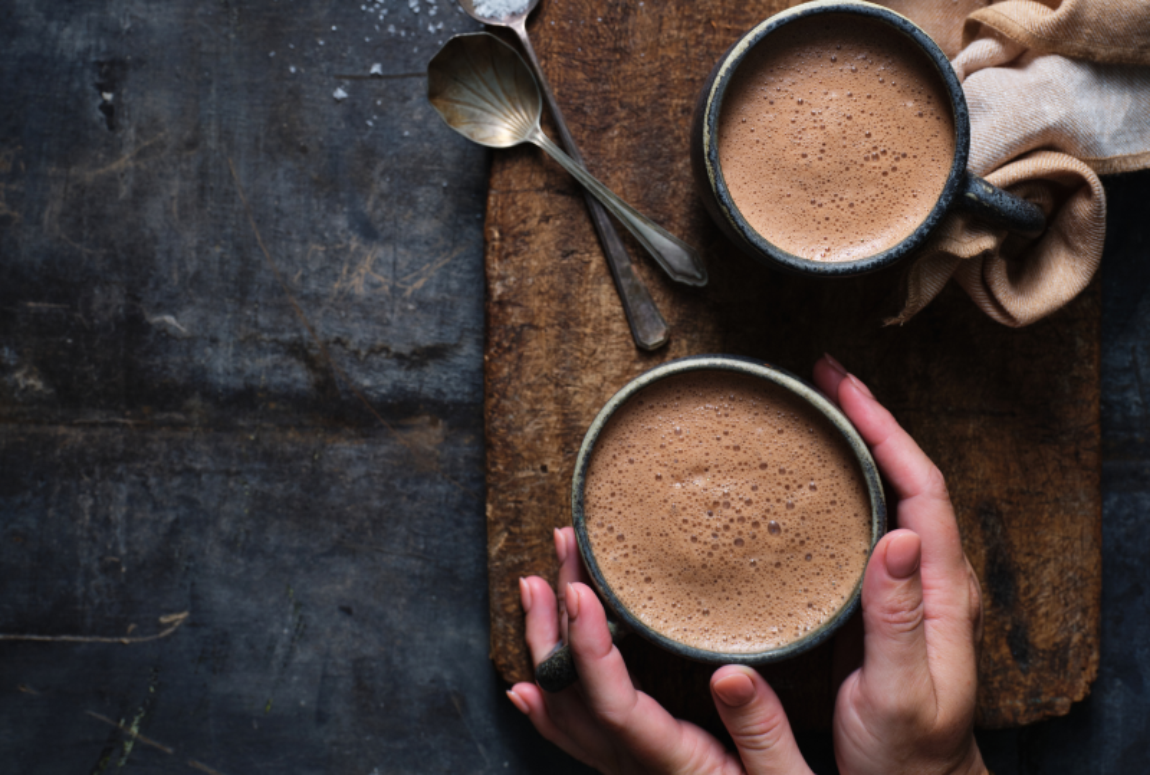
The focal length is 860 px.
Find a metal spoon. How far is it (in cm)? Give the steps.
Location: (513, 120)
Edge pixels: (442, 51), (703, 283)
Size in pixels = sqrt((703 - 442)**2 + (283 - 51)**2) = 349 px
Physical size ~ 13.0 cm
Depth = focal length * physical size / size in pixels = 860 * 13.0 / 349 = 32.0 cm
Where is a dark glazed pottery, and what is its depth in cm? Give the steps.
Location: (624, 617)
Edge pixels: (558, 689), (814, 387)
Size in pixels = sqrt((814 - 558)**2 + (689 - 387)**2) = 396 px
Physical size ~ 12.5 cm
Depth = focal length * physical size / size in pixels = 860 * 12.5 / 396 = 27.1 cm
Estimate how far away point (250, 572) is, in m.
0.369
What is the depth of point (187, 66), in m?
0.361
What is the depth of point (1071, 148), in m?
0.296
